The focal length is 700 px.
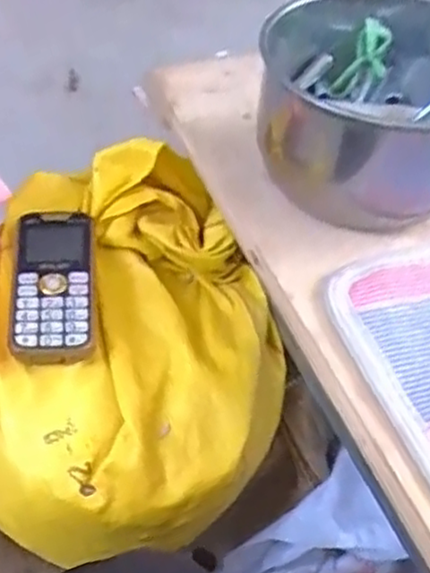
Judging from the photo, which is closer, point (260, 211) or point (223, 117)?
point (260, 211)

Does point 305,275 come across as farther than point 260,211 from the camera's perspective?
No

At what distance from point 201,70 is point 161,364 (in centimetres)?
28.0

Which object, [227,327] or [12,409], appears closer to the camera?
[12,409]

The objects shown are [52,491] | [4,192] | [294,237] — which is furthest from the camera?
[4,192]

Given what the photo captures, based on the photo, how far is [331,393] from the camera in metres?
0.41

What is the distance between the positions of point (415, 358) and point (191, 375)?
158 millimetres

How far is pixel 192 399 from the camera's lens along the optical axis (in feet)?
1.60

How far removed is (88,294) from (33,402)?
0.284 ft

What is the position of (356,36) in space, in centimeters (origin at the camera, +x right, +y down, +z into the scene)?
(10.2, -17.9, 57.1)

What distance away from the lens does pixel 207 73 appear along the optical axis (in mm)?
649

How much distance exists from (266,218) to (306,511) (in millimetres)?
224

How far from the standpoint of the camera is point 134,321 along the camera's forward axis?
518 millimetres

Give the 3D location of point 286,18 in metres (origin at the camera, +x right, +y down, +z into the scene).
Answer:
(0.046, -0.177, 0.522)

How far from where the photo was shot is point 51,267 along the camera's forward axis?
0.51 metres

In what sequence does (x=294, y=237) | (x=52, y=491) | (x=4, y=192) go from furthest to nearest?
(x=4, y=192) → (x=294, y=237) → (x=52, y=491)

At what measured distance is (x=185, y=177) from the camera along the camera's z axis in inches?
24.45

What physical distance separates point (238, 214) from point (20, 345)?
184 millimetres

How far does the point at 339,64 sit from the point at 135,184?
177 millimetres

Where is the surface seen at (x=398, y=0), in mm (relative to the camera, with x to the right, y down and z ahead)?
(123, -192, 542)

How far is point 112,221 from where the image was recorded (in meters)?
0.55

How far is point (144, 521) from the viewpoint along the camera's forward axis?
45.5 cm

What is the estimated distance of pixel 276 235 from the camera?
0.50 m
